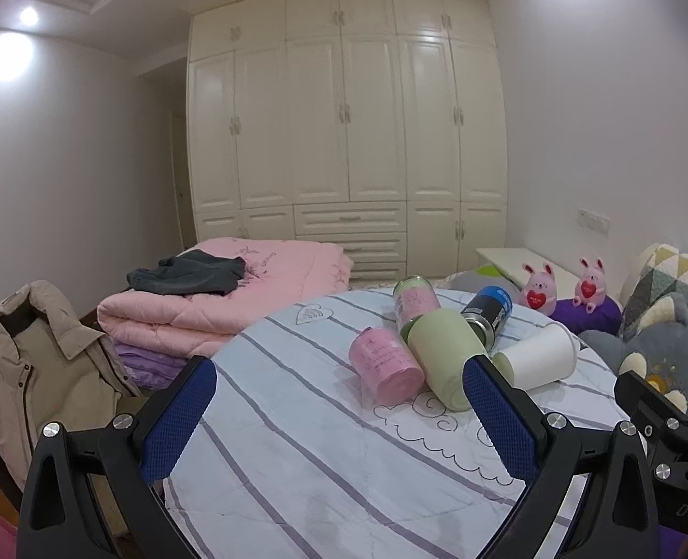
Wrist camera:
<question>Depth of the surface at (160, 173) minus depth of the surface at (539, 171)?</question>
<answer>The surface at (160, 173) is 1.5 m farther back.</answer>
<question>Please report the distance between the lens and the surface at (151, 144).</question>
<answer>Looks like 2.7 m.</answer>
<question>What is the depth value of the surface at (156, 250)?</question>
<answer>Roughly 3.0 m.</answer>
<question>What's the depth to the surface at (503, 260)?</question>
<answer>1.5 m.</answer>
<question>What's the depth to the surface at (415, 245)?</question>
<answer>The depth is 2.1 m.</answer>
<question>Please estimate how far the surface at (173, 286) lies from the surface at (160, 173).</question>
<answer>About 2.9 m, straight-line.</answer>
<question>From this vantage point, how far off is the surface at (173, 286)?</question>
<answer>0.9 m or so.</answer>
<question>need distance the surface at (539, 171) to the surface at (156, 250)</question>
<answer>Approximately 3.8 m.</answer>
